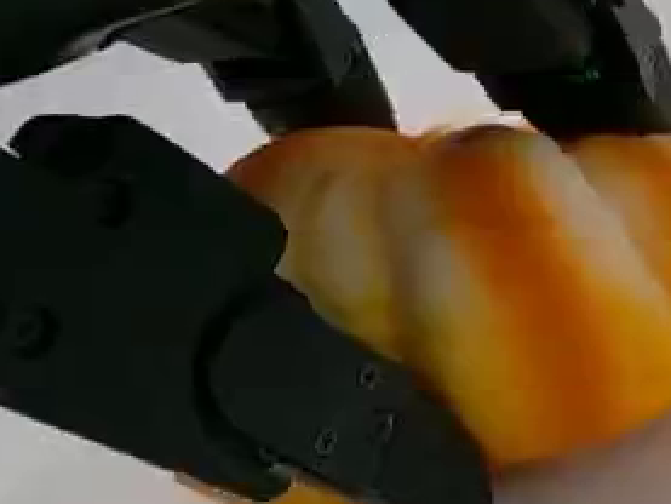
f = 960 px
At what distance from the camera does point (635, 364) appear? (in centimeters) Close to 13.1 centimeters.
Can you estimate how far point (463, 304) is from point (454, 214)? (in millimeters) About 13 millimeters apart.
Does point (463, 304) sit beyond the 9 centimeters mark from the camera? Yes.
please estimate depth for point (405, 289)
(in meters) Estimated at 0.132 meters.
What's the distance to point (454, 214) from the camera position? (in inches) Depth: 5.2 inches.
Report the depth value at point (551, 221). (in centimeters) About 13.0 centimeters.
